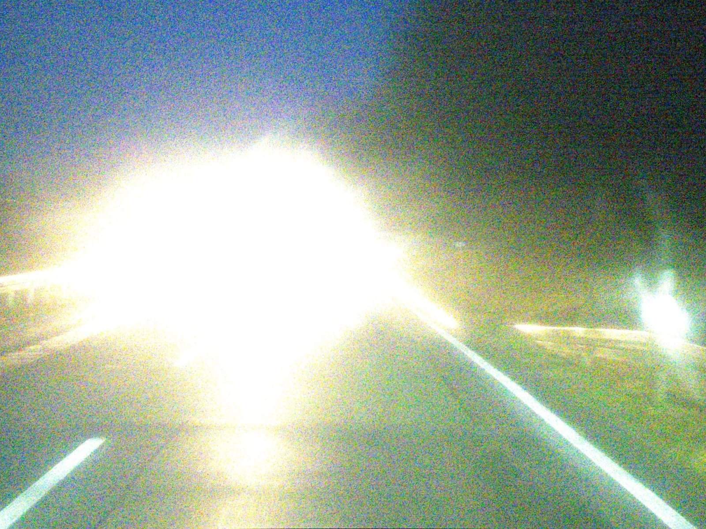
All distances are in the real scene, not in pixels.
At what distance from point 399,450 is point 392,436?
1.29m

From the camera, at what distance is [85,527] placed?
7.71 m

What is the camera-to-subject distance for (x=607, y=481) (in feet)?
31.2

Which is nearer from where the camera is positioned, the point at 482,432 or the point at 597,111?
the point at 482,432

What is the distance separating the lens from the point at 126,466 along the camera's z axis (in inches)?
386

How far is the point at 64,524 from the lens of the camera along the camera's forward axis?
309 inches

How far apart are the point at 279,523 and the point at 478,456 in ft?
9.00

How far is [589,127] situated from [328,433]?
32584mm

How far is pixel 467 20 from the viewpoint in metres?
41.4

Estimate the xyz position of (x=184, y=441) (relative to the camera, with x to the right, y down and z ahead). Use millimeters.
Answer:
(-1211, 1263, 10850)

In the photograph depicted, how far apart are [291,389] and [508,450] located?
12.8 ft

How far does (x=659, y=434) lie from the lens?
1164 cm

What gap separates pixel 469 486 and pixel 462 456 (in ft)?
3.67

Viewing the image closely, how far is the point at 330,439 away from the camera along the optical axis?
1103 cm

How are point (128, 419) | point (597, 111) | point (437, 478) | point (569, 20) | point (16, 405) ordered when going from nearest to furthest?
1. point (437, 478)
2. point (128, 419)
3. point (16, 405)
4. point (569, 20)
5. point (597, 111)

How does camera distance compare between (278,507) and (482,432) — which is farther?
(482,432)

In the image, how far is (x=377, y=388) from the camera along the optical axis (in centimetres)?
1470

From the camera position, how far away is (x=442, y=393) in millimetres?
14305

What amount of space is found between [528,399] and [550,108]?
33.1 m

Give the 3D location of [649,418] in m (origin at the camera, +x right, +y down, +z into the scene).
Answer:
(2.48, 1.28, 12.66)

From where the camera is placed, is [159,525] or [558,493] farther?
[558,493]

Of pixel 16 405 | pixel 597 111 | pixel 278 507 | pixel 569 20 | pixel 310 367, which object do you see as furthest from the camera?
pixel 597 111

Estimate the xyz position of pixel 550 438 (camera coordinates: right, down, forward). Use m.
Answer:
(1.48, 1.30, 11.32)
